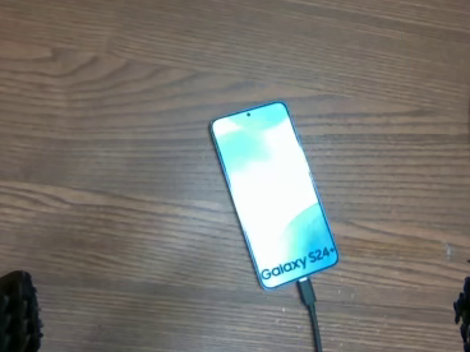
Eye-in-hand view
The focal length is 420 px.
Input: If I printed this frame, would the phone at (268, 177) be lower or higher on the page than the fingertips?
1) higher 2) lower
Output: 1) higher
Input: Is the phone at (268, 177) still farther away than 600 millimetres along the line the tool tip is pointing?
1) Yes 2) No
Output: 2) No
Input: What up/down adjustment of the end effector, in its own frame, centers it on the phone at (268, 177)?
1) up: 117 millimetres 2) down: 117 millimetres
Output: 2) down: 117 millimetres
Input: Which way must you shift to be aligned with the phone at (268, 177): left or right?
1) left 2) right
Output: 2) right
